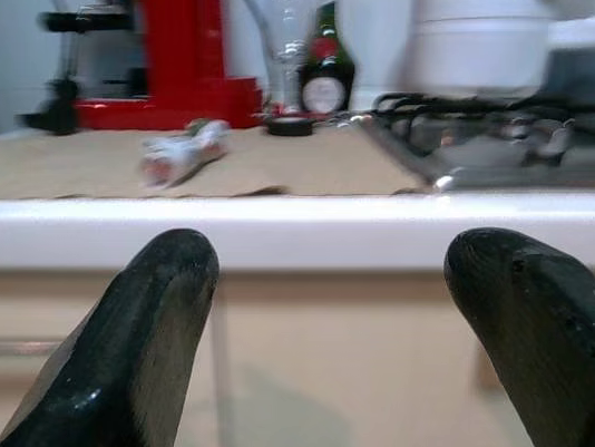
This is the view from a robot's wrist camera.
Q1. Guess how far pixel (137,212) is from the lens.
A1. 11.5 inches.

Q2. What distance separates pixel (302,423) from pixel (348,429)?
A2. 1.4 inches.

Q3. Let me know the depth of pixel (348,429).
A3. 13.5 inches.

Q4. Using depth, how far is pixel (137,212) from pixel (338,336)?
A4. 6.3 inches.

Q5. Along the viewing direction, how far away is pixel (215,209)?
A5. 11.7 inches.

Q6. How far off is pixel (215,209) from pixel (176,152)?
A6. 2.7 inches.

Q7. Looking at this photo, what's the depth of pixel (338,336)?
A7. 12.4 inches.

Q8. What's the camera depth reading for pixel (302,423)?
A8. 13.4 inches.

